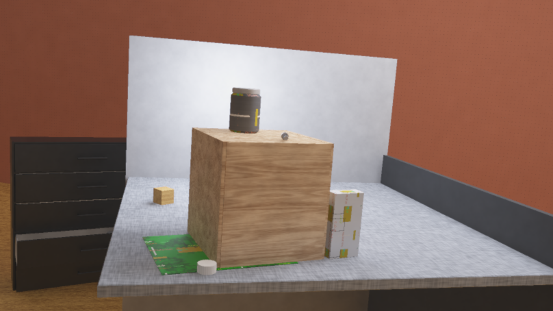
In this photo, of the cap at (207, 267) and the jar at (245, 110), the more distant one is the jar.
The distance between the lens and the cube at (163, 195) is 1.73 meters.
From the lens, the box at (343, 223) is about 1.31 meters away.
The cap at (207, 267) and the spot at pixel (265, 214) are 0.19 meters apart.
